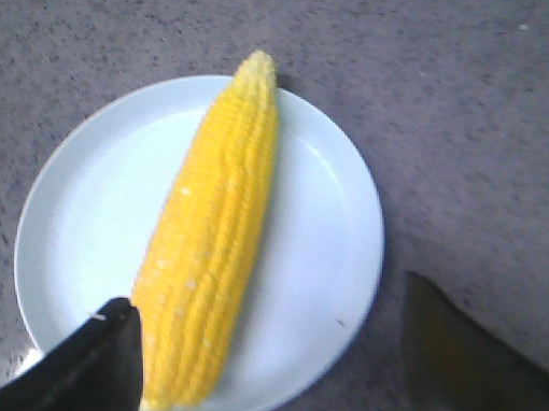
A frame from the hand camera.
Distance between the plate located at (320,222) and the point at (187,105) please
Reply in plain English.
3.9 in or so.
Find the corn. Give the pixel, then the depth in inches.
(213,234), 9.2 in
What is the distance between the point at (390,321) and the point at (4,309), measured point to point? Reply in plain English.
7.8 in or so.
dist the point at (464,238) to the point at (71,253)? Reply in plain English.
Close to 8.1 in.
